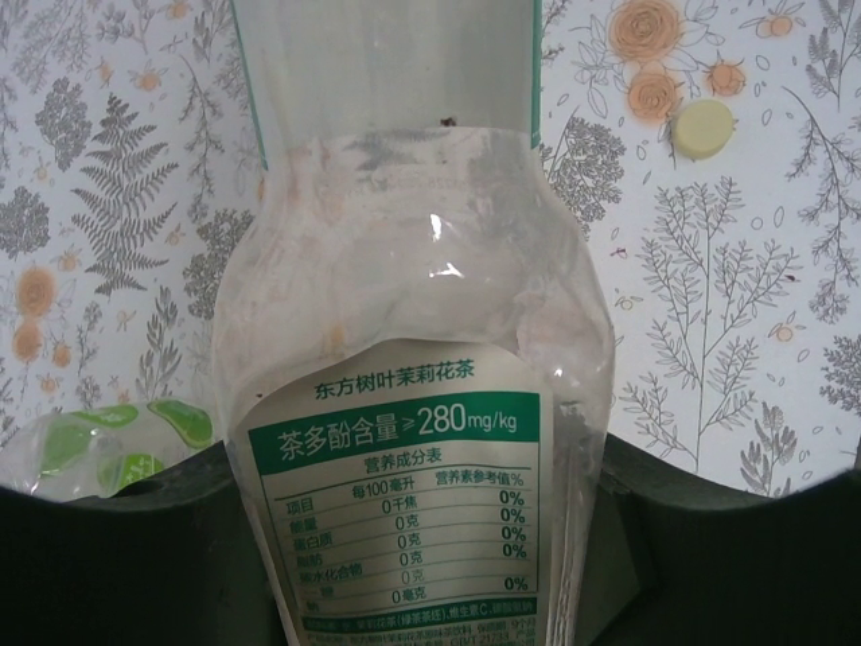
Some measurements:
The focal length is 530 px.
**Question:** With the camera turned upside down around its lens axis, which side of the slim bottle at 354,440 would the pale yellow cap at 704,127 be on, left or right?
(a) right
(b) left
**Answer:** (b) left

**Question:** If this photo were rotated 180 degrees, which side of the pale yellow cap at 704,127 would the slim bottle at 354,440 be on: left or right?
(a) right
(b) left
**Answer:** (a) right

